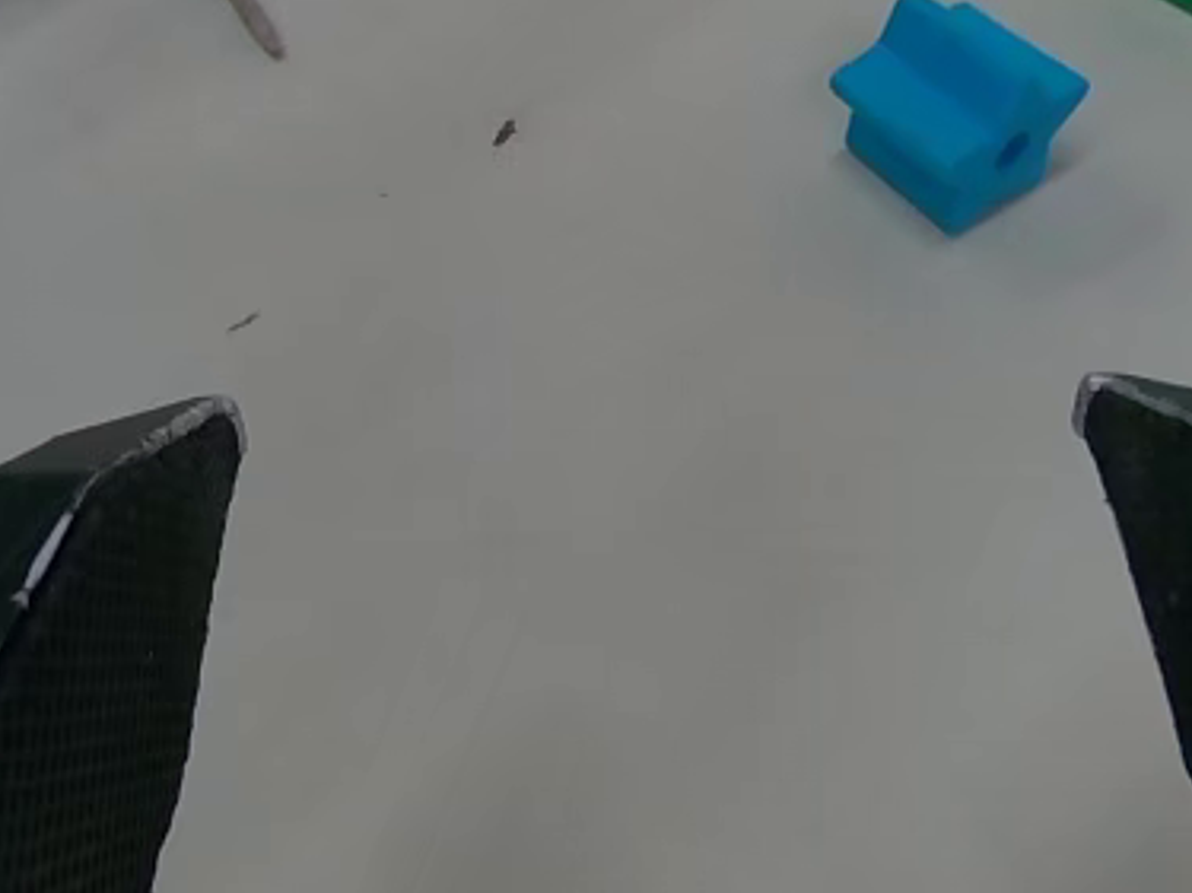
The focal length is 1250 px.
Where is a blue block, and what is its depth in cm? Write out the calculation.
Position in the image: (964, 106)
Endpoints: (882, 42), (1042, 179)
Apparent size = sqrt((1042 - 882)^2 + (179 - 42)^2) = 211 px
Actual size: about 3.6 cm
Depth = focal length * actual size / apparent size = 1250 * 3.6 / 211 = 21.3 cm
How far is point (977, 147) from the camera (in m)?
0.202
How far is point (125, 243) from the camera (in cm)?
23.4
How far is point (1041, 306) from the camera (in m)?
0.207
